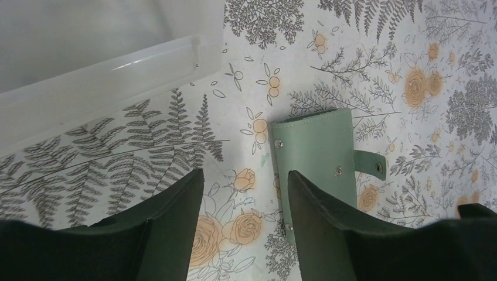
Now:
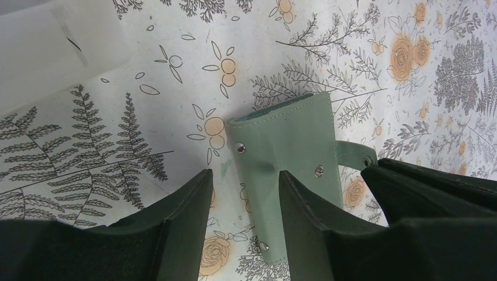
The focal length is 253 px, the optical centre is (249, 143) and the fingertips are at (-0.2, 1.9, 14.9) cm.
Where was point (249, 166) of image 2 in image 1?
[283, 160]
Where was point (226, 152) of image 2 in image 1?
[266, 146]
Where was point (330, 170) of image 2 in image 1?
[348, 173]
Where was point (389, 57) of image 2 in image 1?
[404, 85]
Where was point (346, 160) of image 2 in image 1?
[362, 166]
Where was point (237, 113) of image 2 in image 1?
[277, 118]
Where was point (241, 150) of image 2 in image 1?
[279, 145]
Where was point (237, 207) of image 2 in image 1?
[270, 192]
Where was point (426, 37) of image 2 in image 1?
[439, 71]
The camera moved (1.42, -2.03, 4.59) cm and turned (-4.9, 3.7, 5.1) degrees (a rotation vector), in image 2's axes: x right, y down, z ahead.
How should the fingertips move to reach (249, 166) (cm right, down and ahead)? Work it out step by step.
Same point in image 1: (283, 160)
Lens distortion: small
Corrected for the turn = (283, 160) rotated by (4.9, -3.7, -5.1) degrees = (267, 136)
Shift in y = 136 - 166 = -30 px
Pixels from centre = 136 - 143 = -7 px
Depth = (focal length · move down - pixels from centre · move ahead) / shift = (253 · (-2.03) - (-7) · 4.59) / (-30) = (-513.59 - (-32.13)) / (-30) = -481.46 / (-30) = 16.0 cm
Right of the camera = (x - centre x) · depth / focal length = (249 - 249) · 16.0 / 253 = 0.0 cm
Down from the camera = (y - centre y) · depth / focal length = (166 - 143) · 16.0 / 253 = 1.5 cm
From the fingertips = (right, down, depth) - fingertips = (0.0, 1.5, 16.0) - (-0.2, 1.9, 14.9) = (0.2, -0.4, 1.1) cm
Would the fingertips close on that exact spot? maybe
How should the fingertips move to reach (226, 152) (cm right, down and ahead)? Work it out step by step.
Same point in image 1: (266, 146)
Lens distortion: small
Corrected for the turn = (266, 146) rotated by (4.9, -3.7, -5.1) degrees = (249, 124)
Shift in y = 124 - 152 = -28 px
Pixels from centre = 124 - 143 = -19 px
Depth = (focal length · move down - pixels from centre · move ahead) / shift = (253 · (-2.03) - (-19) · 4.59) / (-28) = (-513.59 - (-87.21)) / (-28) = -426.38 / (-28) = 15.2 cm
Right of the camera = (x - centre x) · depth / focal length = (226 - 249) · 15.2 / 253 = -1.4 cm
Down from the camera = (y - centre y) · depth / focal length = (152 - 143) · 15.2 / 253 = 0.5 cm
From the fingertips = (right, down, depth) - fingertips = (-1.4, 0.5, 15.2) - (-0.2, 1.9, 14.9) = (-1.2, -1.4, 0.3) cm
Would the fingertips close on that exact spot? maybe
